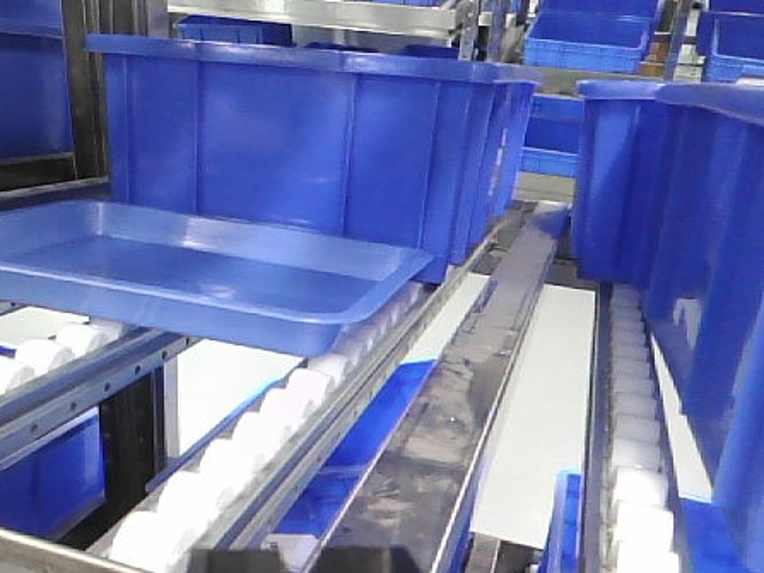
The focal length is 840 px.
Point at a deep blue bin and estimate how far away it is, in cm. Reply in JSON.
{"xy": [352, 146], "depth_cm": 68.7}
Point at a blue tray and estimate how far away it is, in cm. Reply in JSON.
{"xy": [253, 284], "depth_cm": 63.9}
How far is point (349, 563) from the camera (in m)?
0.105
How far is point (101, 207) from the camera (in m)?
0.752
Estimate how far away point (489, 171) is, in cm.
76.2
